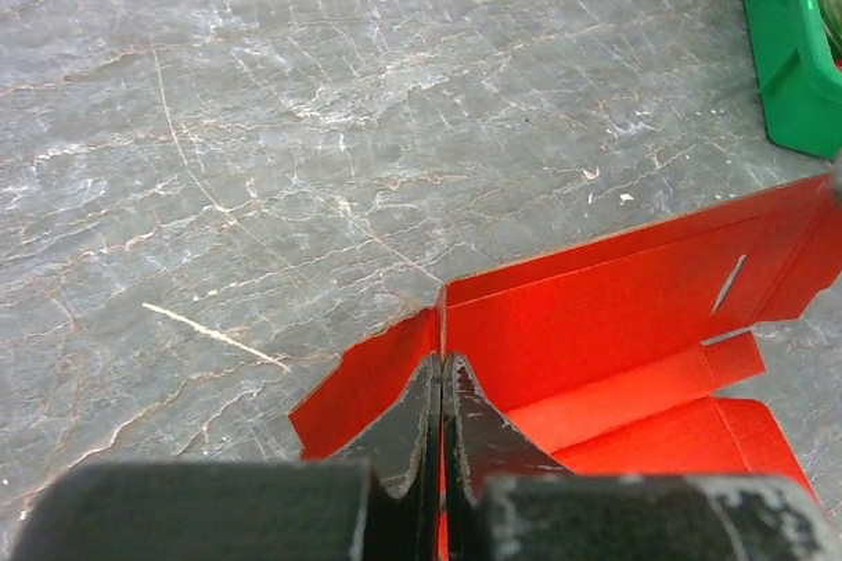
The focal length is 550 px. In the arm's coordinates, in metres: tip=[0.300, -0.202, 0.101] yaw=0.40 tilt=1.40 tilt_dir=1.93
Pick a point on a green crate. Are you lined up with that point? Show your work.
Green crate: pixel (817, 105)
Going straight down, the gripper lands at: (406, 454)
Error right in the image ~ 0.241 m
Error up in the image ~ 0.209 m
Image right, in the arm's axes = (cos(yaw), sin(yaw)) = (cos(0.40), sin(0.40)) = (0.921, 0.389)
Image up, in the arm's axes = (-sin(yaw), cos(yaw)) = (-0.389, 0.921)
Move = error right * image right + error up * image up = 0.241 * (0.921, 0.389) + 0.209 * (-0.389, 0.921) = (0.141, 0.286) m
Goal = tip + move = (0.300, -0.202) + (0.141, 0.286) = (0.441, 0.084) m
Distance to move = sqrt(0.141**2 + 0.286**2) = 0.319 m
Lined up (within 0.02 m)? 0.319 >= 0.02, so no
